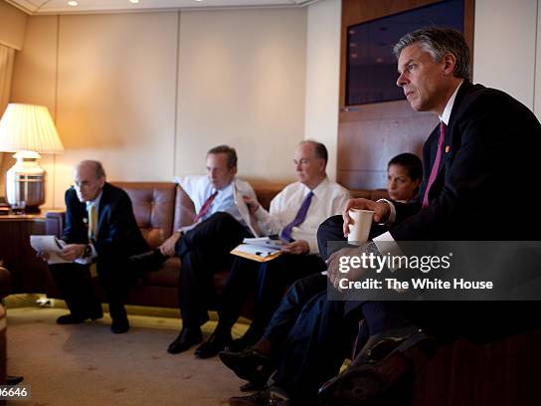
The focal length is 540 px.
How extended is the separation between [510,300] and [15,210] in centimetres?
352

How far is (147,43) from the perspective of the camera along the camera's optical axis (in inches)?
176

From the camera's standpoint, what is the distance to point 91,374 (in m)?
2.57

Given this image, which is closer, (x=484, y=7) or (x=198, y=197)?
(x=484, y=7)

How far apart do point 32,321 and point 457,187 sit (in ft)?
9.85

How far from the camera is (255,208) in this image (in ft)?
10.7

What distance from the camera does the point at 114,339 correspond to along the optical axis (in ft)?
10.3

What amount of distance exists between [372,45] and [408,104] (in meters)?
0.55

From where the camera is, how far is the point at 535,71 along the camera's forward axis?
2.74m

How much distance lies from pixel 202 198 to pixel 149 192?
1.71ft

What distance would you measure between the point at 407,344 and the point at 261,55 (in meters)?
3.33

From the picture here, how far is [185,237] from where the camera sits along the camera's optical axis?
320cm

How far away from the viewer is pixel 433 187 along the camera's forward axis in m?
1.70

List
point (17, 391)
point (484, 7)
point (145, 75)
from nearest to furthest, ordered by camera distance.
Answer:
1. point (17, 391)
2. point (484, 7)
3. point (145, 75)

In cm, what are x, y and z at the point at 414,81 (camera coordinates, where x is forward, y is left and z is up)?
(175, -47, 40)

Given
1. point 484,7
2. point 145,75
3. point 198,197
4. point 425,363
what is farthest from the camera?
point 145,75

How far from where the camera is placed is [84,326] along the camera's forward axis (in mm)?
3407

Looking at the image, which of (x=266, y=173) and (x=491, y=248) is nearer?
(x=491, y=248)

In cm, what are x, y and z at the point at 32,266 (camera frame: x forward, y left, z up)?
(381, 169, -45)

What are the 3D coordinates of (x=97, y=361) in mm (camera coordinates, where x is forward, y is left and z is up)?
(2757, 888, -816)

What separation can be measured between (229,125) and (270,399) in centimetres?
274

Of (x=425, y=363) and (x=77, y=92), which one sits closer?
(x=425, y=363)

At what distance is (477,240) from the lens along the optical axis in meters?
1.50
